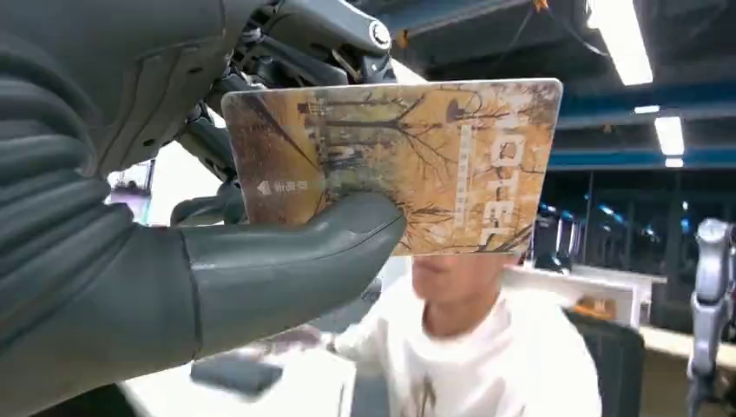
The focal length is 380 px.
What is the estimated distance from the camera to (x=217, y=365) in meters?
0.346

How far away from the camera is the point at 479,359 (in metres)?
0.558

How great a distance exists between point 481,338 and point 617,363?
423 mm

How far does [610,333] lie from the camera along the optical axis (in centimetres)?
80.8

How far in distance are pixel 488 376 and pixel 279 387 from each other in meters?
0.333

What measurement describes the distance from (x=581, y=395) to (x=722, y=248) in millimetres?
1416

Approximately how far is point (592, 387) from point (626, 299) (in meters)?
2.272

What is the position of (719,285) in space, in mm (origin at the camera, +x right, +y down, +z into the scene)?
(1334, 279, 1411)

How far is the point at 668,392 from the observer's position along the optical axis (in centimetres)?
191.1

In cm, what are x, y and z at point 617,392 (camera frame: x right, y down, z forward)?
(51.3, 36.8, 76.1)

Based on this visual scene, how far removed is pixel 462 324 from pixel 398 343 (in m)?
0.131

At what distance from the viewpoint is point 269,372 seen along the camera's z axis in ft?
1.150

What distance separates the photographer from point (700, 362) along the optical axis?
1.435 metres

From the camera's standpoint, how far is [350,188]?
0.417 feet

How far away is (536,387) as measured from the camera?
19.76 inches

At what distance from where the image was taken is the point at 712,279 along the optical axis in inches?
56.11

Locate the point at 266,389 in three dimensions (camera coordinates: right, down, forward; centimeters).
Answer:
(-8.9, 16.1, 33.9)
